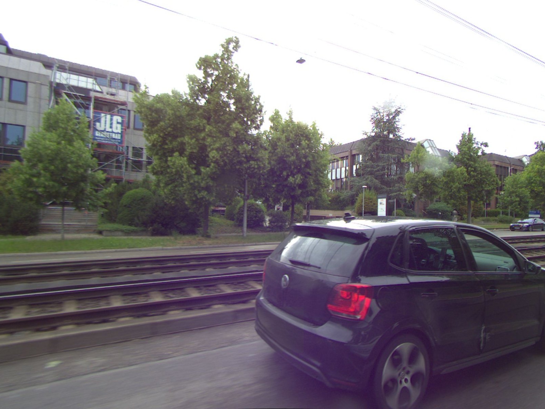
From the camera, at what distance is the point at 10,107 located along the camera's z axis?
25.0m

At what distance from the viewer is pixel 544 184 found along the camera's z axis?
44444 mm

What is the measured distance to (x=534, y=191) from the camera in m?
46.5

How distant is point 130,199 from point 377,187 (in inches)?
1344

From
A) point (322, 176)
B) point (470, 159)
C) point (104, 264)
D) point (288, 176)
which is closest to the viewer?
point (104, 264)

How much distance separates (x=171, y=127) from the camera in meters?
19.3

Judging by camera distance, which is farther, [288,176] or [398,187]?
[398,187]

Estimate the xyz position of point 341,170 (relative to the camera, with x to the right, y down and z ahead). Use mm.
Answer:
(10927, -5182, 53118)

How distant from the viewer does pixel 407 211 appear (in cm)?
4560

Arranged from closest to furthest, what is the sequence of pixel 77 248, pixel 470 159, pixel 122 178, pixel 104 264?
pixel 104 264 → pixel 77 248 → pixel 122 178 → pixel 470 159

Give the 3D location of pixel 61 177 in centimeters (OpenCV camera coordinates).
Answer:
(-1082, -131, 1740)

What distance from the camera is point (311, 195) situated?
21.8 metres

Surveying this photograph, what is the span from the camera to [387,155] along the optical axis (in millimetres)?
42829

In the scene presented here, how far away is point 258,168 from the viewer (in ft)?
62.6

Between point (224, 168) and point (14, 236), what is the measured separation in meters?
12.5

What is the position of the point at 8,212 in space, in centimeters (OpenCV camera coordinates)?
(-1576, 45, 2032)

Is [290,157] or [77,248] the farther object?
[290,157]

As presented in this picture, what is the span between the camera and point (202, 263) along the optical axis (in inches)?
349

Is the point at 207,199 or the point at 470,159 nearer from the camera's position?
the point at 207,199

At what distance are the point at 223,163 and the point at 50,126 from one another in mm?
8715

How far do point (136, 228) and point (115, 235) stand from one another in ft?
11.0

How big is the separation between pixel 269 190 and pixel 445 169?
63.0 ft

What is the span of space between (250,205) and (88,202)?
12.9 metres
